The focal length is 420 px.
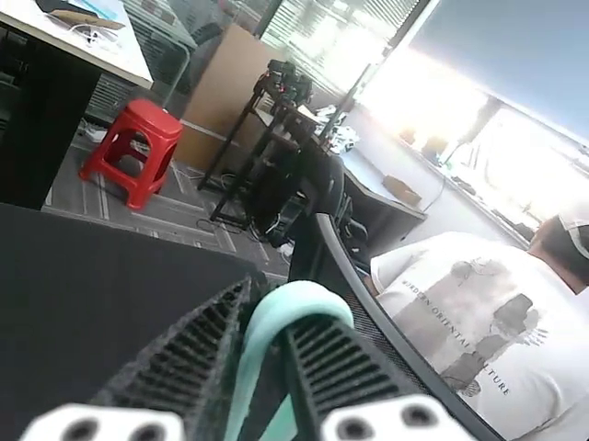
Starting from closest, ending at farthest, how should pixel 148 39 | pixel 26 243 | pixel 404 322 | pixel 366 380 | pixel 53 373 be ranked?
pixel 366 380 < pixel 53 373 < pixel 26 243 < pixel 404 322 < pixel 148 39

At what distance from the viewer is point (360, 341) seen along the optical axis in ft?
0.327

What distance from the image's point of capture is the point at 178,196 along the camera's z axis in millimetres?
2270

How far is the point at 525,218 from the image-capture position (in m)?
2.085

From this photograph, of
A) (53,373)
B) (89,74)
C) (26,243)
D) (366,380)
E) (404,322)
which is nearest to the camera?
(366,380)

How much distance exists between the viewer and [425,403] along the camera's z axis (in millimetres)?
78

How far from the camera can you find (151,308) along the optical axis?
2.008ft

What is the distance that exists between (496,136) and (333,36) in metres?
1.198

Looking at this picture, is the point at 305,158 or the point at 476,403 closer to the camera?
the point at 476,403

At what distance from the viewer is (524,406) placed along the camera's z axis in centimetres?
64.2

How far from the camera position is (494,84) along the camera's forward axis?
90.50 inches

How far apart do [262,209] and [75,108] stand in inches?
49.06

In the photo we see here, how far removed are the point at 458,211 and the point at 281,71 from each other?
48.04 inches

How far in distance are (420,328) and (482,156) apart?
184.0cm

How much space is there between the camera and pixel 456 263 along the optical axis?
0.773 m

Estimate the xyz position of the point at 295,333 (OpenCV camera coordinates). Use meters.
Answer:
(0.002, 0.030, 0.108)

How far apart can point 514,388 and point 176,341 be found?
705 mm

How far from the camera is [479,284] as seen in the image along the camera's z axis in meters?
0.730

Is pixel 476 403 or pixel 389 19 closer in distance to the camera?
pixel 476 403

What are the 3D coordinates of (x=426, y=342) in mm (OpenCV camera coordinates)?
(235, 215, 714)

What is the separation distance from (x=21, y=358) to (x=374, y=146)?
256.1 centimetres

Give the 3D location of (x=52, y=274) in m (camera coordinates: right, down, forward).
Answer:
(-0.315, 0.078, 0.562)

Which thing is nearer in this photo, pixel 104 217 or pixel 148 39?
pixel 104 217
